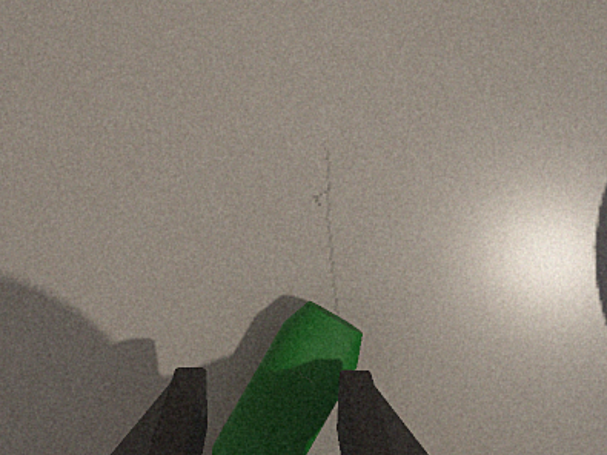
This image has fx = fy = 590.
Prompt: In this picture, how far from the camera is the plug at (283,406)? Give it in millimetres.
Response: 109 mm

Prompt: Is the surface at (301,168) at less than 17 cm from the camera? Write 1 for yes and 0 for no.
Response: 1

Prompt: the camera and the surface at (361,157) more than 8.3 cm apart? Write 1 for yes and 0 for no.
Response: 1

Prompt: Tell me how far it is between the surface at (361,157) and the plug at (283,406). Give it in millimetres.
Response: 52 mm

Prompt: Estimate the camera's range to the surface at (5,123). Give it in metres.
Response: 0.119 m

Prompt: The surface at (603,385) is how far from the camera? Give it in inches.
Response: 5.0 in

